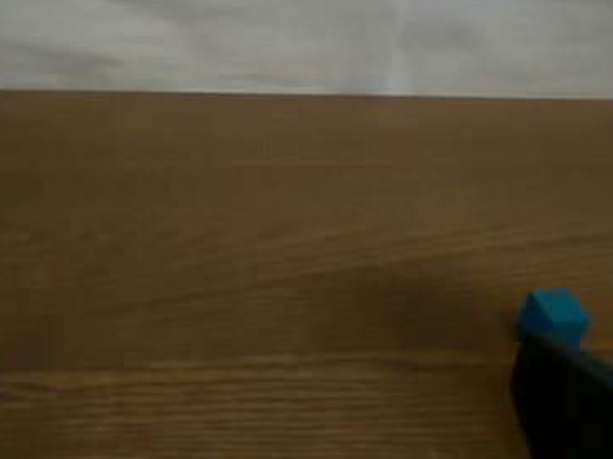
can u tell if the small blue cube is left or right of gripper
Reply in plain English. The answer is right.
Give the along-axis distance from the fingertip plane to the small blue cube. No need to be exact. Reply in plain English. Looks like 19 cm.
